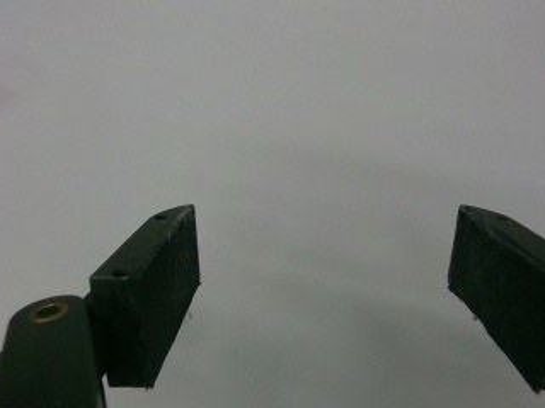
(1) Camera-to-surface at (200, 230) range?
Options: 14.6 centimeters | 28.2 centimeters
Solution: 14.6 centimeters
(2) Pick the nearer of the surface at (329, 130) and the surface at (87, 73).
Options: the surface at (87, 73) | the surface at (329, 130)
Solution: the surface at (329, 130)
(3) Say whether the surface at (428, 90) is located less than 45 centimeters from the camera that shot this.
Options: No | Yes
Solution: Yes
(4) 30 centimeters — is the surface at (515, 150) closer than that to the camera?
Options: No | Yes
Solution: Yes
